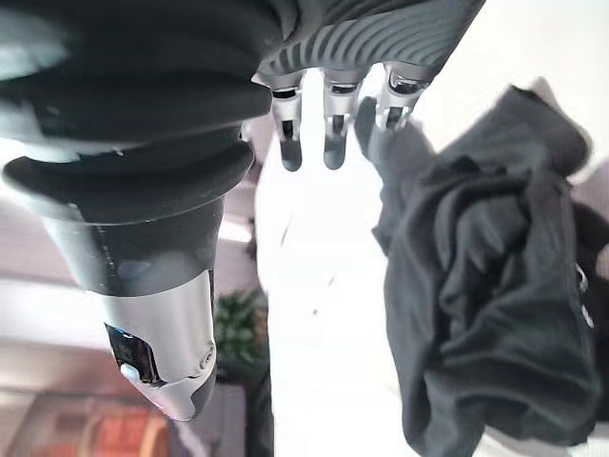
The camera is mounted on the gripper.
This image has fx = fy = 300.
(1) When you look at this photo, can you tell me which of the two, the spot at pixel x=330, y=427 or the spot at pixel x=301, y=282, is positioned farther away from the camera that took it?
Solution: The spot at pixel x=301, y=282.
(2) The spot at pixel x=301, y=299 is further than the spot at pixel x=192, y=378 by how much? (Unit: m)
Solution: Around 0.651 meters.
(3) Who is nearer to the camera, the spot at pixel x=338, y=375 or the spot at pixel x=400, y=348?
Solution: The spot at pixel x=400, y=348.
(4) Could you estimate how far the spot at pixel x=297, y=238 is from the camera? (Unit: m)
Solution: Around 0.811 meters.
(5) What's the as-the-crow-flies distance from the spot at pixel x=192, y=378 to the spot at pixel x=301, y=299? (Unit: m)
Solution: Around 0.662 meters.
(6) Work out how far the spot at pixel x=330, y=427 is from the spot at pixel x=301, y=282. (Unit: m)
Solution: Around 0.317 meters.
